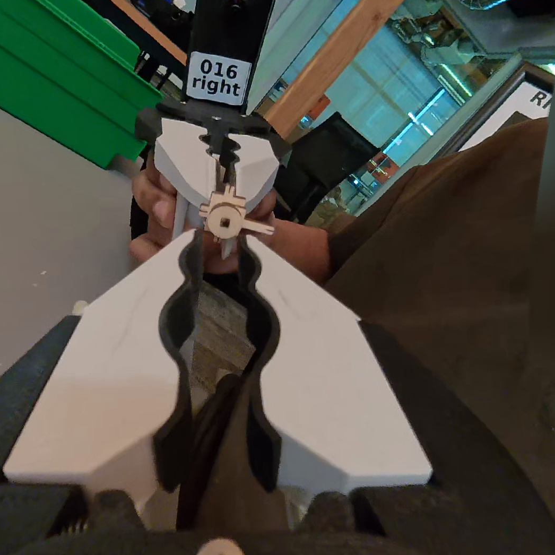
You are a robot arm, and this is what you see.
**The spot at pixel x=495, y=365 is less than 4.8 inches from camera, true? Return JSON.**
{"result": false}

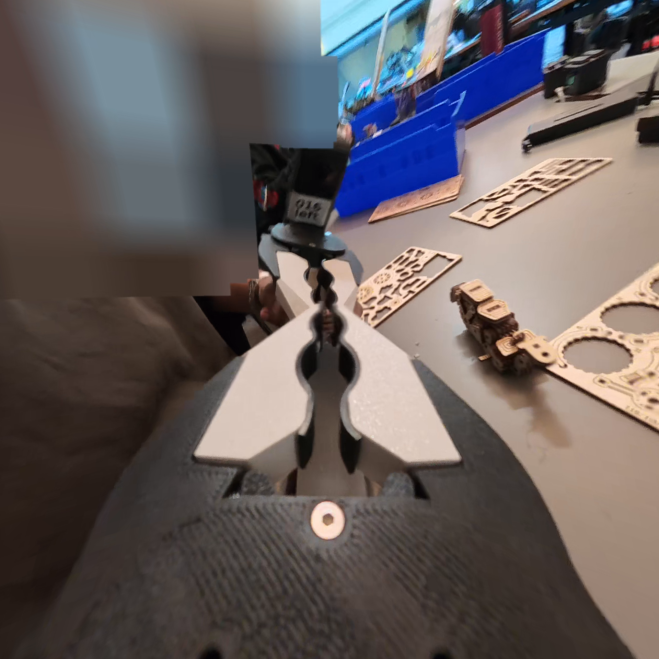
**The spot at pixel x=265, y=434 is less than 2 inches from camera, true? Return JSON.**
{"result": false}

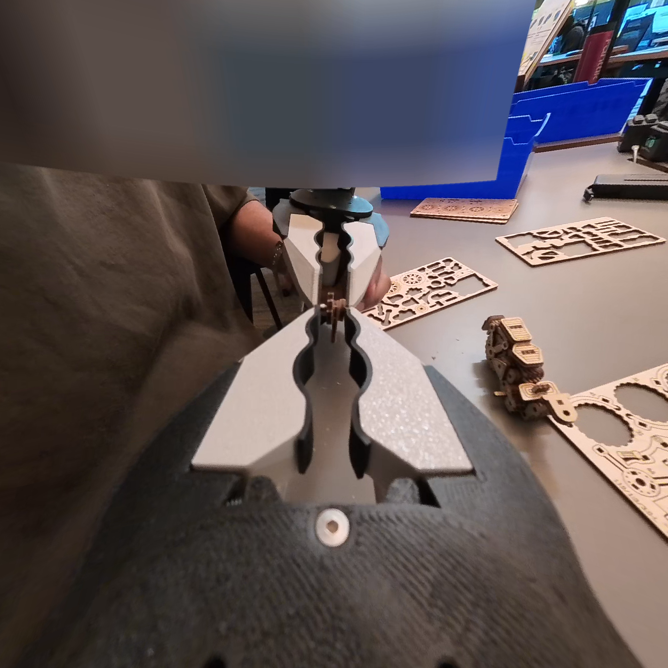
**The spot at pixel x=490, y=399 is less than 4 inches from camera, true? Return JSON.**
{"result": false}

